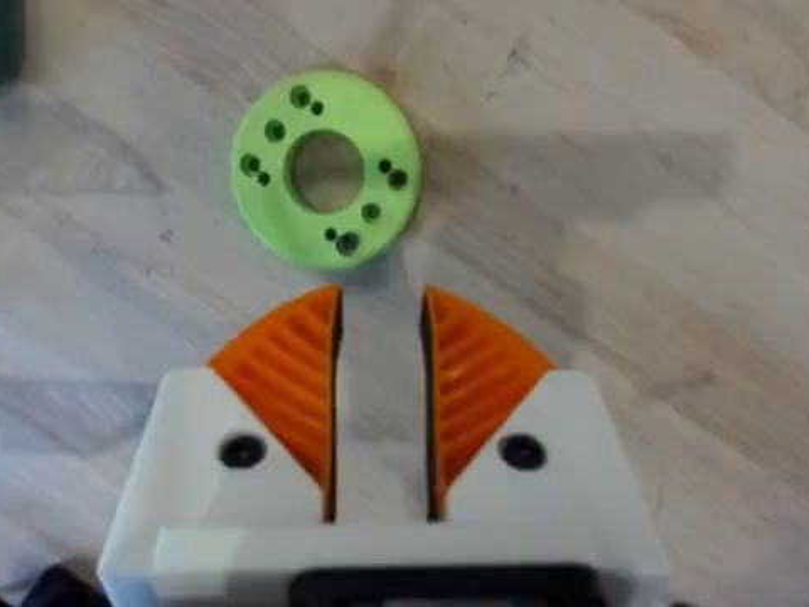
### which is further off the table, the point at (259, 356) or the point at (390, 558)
the point at (390, 558)

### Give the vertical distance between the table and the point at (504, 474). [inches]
8.8in

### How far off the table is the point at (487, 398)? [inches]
8.0in

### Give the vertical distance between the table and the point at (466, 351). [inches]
7.5in

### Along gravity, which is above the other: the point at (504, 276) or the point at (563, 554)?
the point at (563, 554)

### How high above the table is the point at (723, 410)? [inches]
0.0in

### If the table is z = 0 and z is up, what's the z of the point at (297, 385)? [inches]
8.0in

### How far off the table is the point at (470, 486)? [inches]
8.9in

